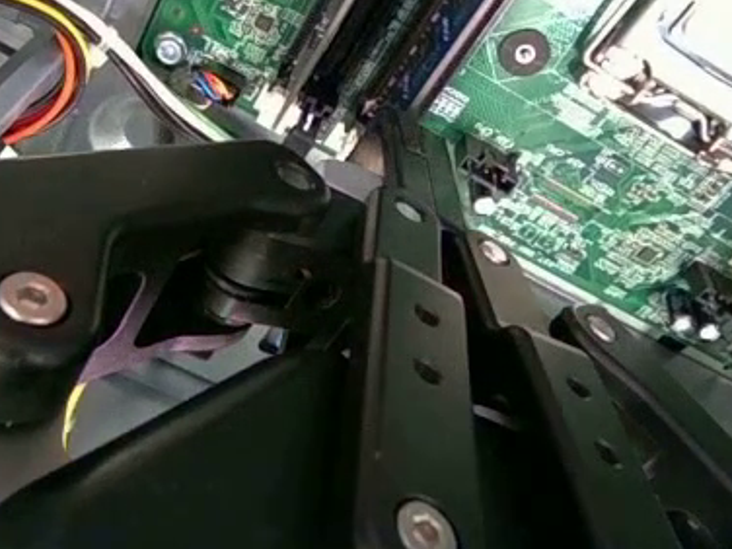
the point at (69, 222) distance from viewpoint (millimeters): 85
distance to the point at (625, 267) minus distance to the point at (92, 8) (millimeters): 36
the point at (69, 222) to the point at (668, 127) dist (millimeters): 152
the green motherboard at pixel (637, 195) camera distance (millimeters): 203
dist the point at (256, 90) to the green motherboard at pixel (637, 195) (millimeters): 103
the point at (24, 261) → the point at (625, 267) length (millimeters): 177
